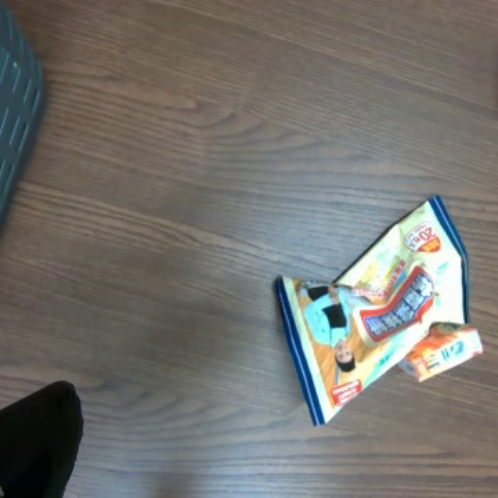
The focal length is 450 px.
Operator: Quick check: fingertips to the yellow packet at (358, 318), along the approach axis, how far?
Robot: 0.279 metres.
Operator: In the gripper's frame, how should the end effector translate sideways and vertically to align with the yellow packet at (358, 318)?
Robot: Right 0.045 metres, down 0.170 metres.
